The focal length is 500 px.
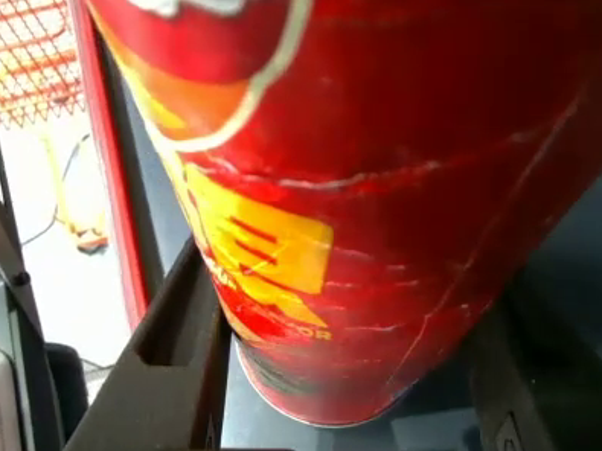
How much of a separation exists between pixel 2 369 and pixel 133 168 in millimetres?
179

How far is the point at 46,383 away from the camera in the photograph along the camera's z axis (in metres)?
0.33

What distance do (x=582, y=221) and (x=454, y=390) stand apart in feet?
0.31

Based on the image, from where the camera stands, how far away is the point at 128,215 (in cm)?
21.2

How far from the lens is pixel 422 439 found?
172mm

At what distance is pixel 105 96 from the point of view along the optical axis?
24.1cm

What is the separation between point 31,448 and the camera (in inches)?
11.42

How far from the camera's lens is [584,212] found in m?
0.21

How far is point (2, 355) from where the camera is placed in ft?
1.02

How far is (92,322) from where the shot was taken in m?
1.25

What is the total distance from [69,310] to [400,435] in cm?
127.2

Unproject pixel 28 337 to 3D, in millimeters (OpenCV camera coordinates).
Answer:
(-182, 75, 333)

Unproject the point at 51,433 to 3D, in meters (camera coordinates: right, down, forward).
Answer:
(-0.157, 0.131, 0.312)

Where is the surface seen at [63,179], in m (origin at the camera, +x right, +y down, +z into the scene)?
(-0.676, -0.132, 1.426)

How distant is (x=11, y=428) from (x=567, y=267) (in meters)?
0.31

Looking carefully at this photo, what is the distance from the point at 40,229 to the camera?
4.525 feet
